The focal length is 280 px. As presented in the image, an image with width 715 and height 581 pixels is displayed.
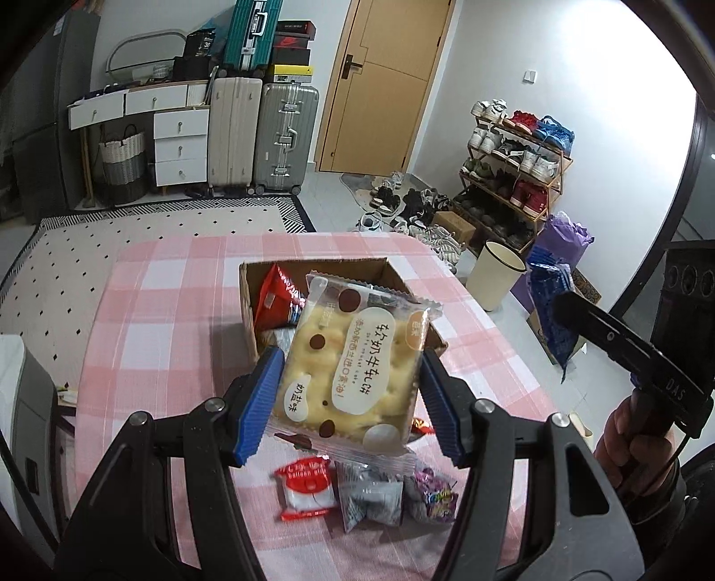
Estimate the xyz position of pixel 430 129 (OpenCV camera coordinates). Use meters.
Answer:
(0.772, -1.461, 2.294)

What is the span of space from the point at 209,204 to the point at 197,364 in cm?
144.5

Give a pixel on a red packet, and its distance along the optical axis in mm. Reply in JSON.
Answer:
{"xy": [272, 299], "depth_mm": 318}

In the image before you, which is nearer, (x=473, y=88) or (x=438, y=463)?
(x=438, y=463)

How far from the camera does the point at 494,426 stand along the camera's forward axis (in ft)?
0.220

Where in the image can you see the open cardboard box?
(250,308)

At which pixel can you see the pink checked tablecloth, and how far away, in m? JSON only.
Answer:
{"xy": [148, 339], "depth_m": 0.304}

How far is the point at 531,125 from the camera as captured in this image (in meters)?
1.163

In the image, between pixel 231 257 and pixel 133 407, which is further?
pixel 231 257

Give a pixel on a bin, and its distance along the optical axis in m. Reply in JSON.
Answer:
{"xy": [496, 279], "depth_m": 1.159}

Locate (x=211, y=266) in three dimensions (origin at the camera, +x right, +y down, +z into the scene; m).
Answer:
(-0.247, -0.026, 0.448)

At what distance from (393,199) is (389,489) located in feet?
6.040

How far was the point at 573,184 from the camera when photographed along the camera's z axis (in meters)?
1.199

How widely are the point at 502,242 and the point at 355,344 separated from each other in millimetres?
1645

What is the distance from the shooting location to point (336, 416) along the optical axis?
101 mm

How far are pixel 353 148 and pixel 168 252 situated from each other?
85.43 inches

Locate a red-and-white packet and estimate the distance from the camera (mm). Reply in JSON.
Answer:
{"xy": [306, 489], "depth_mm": 207}

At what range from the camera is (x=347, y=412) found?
101 mm

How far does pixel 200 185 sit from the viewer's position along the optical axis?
1.510 meters

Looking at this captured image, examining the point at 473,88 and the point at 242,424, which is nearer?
the point at 242,424

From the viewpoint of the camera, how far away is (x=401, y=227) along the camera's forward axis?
156.9cm

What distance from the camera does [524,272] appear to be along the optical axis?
111.8 cm
